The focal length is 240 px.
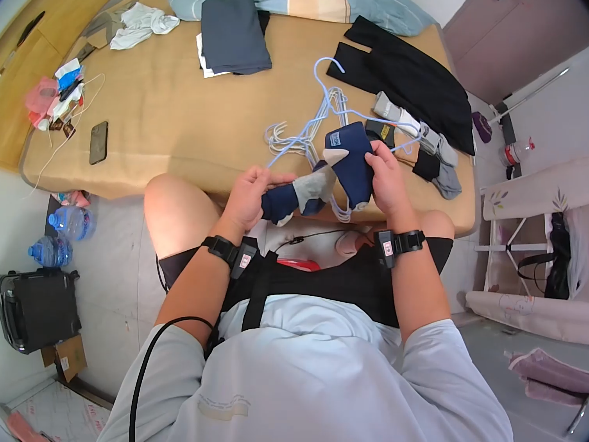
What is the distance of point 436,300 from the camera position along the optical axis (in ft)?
1.18

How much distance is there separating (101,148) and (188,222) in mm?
462

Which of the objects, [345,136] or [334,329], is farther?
[345,136]

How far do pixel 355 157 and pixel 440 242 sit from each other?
0.33 metres

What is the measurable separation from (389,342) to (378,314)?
0.07 meters

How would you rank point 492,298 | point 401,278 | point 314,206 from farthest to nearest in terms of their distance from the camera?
1. point 492,298
2. point 314,206
3. point 401,278

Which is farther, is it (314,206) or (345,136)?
(314,206)

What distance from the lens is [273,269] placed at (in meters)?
0.52

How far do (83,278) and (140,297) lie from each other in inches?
14.92

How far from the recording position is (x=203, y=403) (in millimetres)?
198

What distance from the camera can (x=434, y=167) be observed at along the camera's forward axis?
643mm

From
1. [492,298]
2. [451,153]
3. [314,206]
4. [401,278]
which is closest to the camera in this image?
[401,278]

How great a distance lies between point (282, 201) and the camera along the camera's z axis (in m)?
0.48

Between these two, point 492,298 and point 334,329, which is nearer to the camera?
point 334,329

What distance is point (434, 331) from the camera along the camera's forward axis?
322 mm

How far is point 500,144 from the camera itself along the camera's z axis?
1.16 metres

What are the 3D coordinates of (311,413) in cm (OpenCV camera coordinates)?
(2.0, 21.5, 20.4)

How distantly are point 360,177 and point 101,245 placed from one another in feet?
3.90

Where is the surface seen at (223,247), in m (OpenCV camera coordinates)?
(-0.128, 0.048, 0.418)

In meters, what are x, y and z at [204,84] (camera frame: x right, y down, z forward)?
(-0.281, -0.429, 0.627)

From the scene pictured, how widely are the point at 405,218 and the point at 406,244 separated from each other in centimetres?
4.6

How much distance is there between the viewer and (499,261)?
93.9 cm

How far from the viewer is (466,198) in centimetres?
65.9
